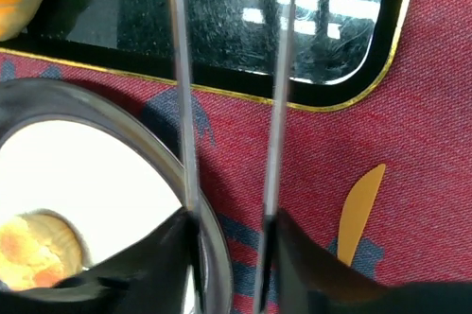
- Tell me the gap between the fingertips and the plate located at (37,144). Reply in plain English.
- Looks like 6.6 inches.
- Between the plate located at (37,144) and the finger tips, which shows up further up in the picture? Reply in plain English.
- In the picture, the plate located at (37,144) appears further up.
